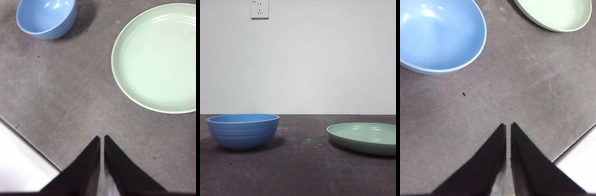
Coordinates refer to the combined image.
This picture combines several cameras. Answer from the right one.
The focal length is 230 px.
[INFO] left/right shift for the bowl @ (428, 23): 0.117 m to the left
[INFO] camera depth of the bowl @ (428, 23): 0.331 m
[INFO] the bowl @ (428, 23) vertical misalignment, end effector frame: 0.025 m up
